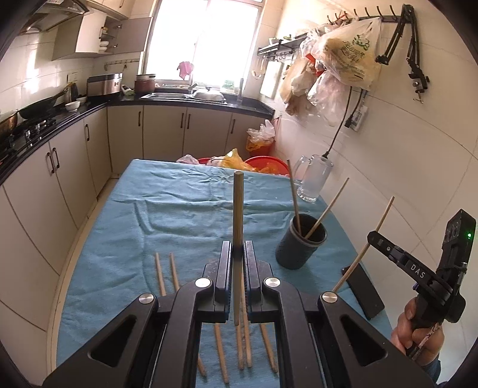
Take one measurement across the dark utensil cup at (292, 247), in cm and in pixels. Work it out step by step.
Actual span ~ 12.3 cm
Edge pixels: (278, 263), (316, 220)
Span in pixels = sqrt((316 - 278)**2 + (263 - 220)**2) = 57 px
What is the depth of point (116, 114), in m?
1.172
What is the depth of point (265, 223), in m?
0.473
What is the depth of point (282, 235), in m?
0.452
